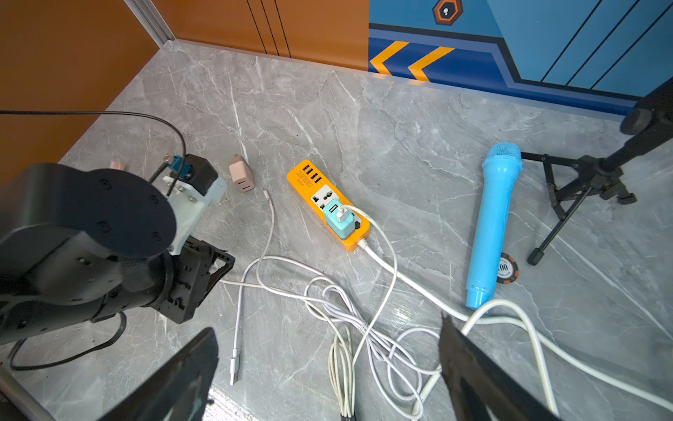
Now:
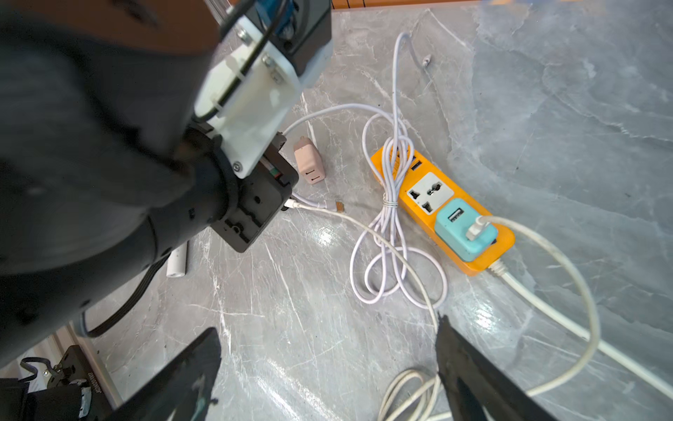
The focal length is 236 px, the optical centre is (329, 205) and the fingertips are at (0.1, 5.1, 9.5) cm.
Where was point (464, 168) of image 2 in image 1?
[349, 183]
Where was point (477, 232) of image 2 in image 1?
[341, 215]
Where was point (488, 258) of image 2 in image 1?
[355, 237]
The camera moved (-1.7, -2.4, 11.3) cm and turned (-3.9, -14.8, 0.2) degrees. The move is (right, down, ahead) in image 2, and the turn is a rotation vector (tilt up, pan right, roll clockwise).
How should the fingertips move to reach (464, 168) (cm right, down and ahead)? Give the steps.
In image 1: (349, 183)
Lens distortion: small
Corrected for the turn = (349, 183) rotated by (3.9, 14.8, -0.2) degrees = (414, 165)
Parallax in x = 414 - 464 = -50 px
Pixels from centre = 414 - 329 = 85 px
Depth = (focal length * move right - pixels from centre * move ahead) / parallax = (236 * (-1.7) - 85 * 11.3) / (-50) = (-401.2 - 960.5) / (-50) = -1361.7 / (-50) = 27.2 cm
Right of the camera ≈ 15.6 cm
Down from the camera ≈ -4.0 cm
Offset = (right, down, depth) - fingertips = (15.6, -4.0, 27.2) - (0.1, 5.1, 9.5) = (15.5, -9.1, 17.7) cm
Would the fingertips close on that exact spot? no
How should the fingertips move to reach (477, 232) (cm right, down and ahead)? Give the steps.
In image 1: (341, 215)
Lens distortion: small
Corrected for the turn = (341, 215) rotated by (3.9, 14.8, -0.2) degrees = (404, 199)
Parallax in x = 404 - 477 = -73 px
Pixels from centre = 404 - 329 = 75 px
Depth = (focal length * move right - pixels from centre * move ahead) / parallax = (236 * (-1.7) - 75 * 11.3) / (-73) = (-401.2 - 847.5) / (-73) = -1248.7 / (-73) = 17.1 cm
Right of the camera ≈ 10.8 cm
Down from the camera ≈ 1.8 cm
Offset = (right, down, depth) - fingertips = (10.8, 1.8, 17.1) - (0.1, 5.1, 9.5) = (10.7, -3.3, 7.6) cm
Would the fingertips close on that exact spot? no
